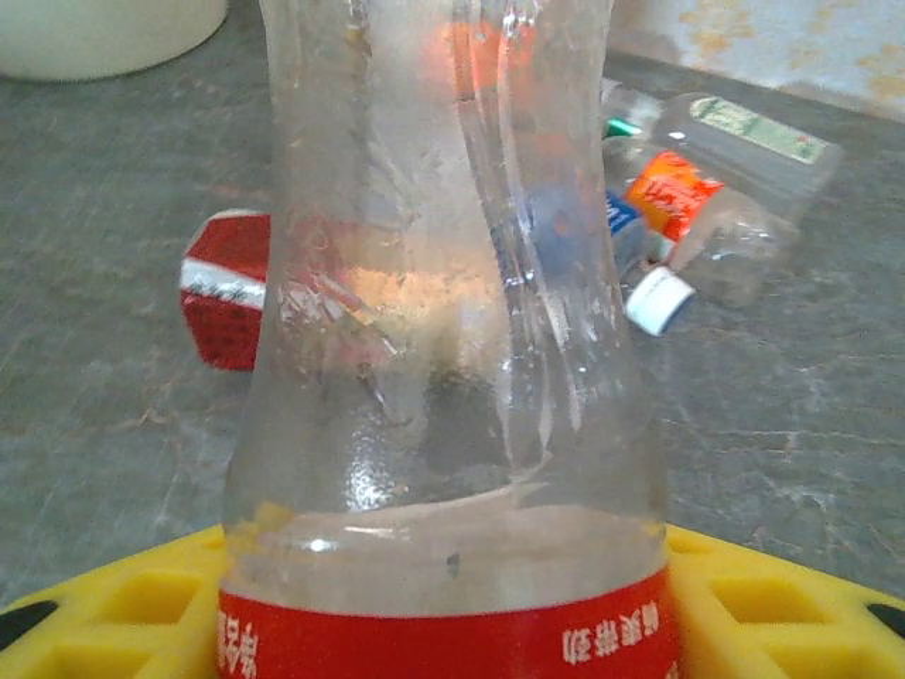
> Not the length, the width: how wide is the white cap seen at (658,299) in inches? No need to be exact.
1 in
> Compute the depth of the red-and-white bottle seen at (222,292) in camera coordinates. [inches] No need to be exact.
9 in
> What is the distance between the camera and the white cap seen at (658,299) in inches? No need to be exact.
10 in
> Please give distance of the orange-labelled bottle seen at (679,191) from the white cap seen at (658,299). [inches] No need to be exact.
3 in
